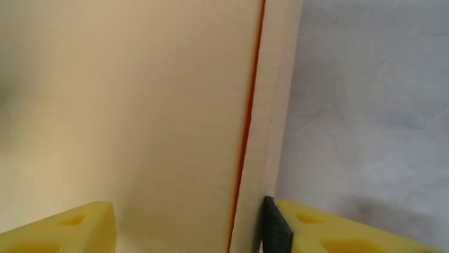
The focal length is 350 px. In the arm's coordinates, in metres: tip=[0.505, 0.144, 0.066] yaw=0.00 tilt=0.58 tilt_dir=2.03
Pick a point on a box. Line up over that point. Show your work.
Box: at (98, 49)
Going straight down, the gripper lands at: (190, 217)
Gap right in the image ~ -0.027 m
Gap up in the image ~ 0.047 m
Image right, in the arm's axes = (cos(yaw), sin(yaw)) = (cos(0.00), sin(0.00)) = (1.000, 0.000)
Image up, in the arm's axes = (-sin(yaw), cos(yaw)) = (0.000, 1.000)
Move = gap right * image right + gap up * image up = -0.027 * (1.000, 0.000) + 0.047 * (0.000, 1.000) = (-0.027, 0.047) m
New position = tip + move = (0.505, 0.144) + (-0.027, 0.047) = (0.478, 0.191) m
Length of the move = sqrt((-0.027)**2 + 0.047**2) = 0.054 m
Already lined up (within 0.02 m)? 0.054 >= 0.02, so no
